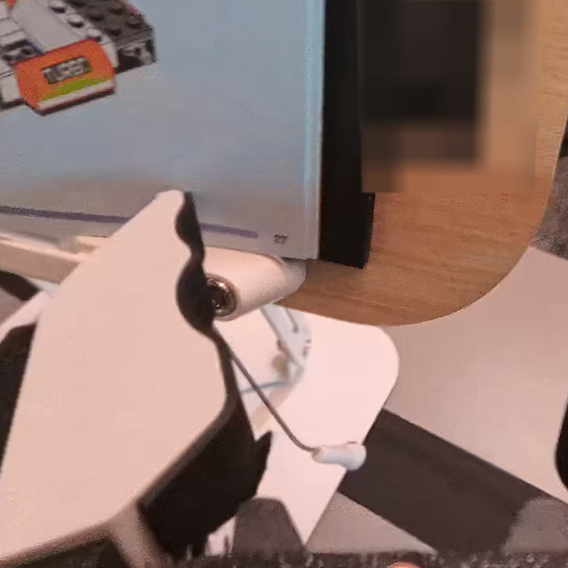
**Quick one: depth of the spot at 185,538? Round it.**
about 8 cm

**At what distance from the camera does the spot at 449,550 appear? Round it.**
about 26 cm

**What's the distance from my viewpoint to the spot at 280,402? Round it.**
about 31 cm

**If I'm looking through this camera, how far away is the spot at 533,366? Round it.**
about 30 cm

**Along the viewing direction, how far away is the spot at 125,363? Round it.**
about 9 cm

